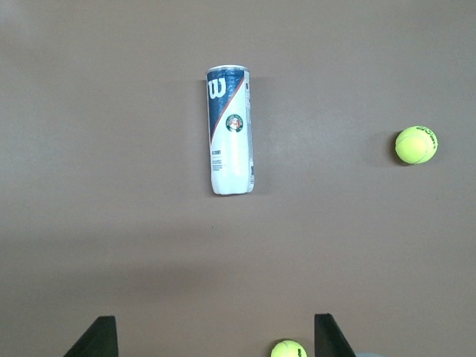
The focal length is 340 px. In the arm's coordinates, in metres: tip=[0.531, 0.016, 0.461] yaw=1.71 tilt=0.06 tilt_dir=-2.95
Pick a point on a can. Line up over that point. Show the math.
Can: pixel (231, 150)
Going straight down, the gripper lands at: (231, 216)
Error right in the image ≈ 0.004 m
Error up in the image ≈ 0.117 m
Image right, in the arm's axes = (cos(yaw), sin(yaw)) = (cos(1.71), sin(1.71)) = (-0.139, 0.990)
Image up, in the arm's axes = (-sin(yaw), cos(yaw)) = (-0.990, -0.139)
Move = error right * image right + error up * image up = 0.004 * (-0.139, 0.990) + 0.117 * (-0.990, -0.139) = (-0.116, -0.012) m
Target = tip + move = (0.531, 0.016) + (-0.116, -0.012) = (0.415, 0.004) m
Length of the move = sqrt((-0.116)^2 + (-0.012)^2) = 0.117 m
Already lined up (within 0.02 m)? 0.117 >= 0.02, so no
